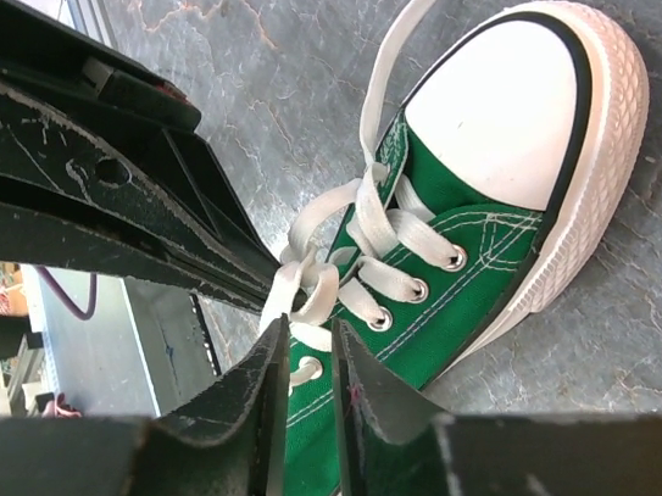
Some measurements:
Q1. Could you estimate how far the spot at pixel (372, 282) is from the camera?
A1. 17.0 cm

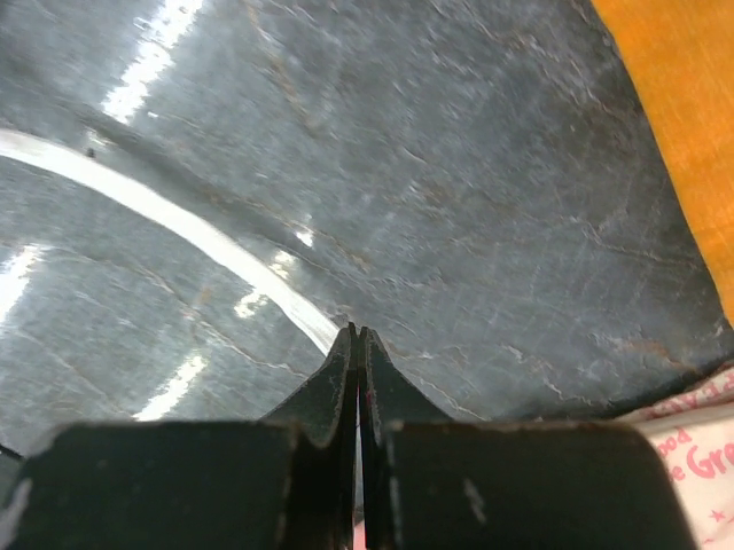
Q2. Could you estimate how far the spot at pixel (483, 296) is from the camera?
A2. 20.4 cm

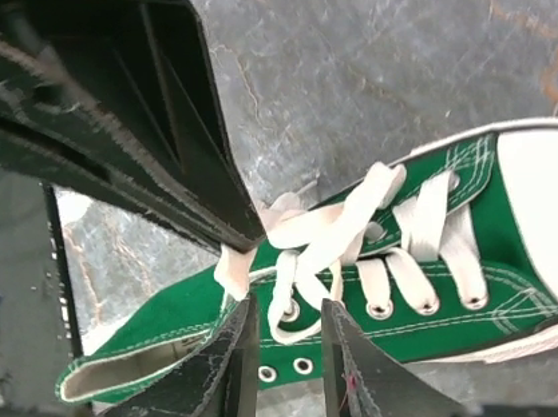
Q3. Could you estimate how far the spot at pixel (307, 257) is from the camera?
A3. 19.0 cm

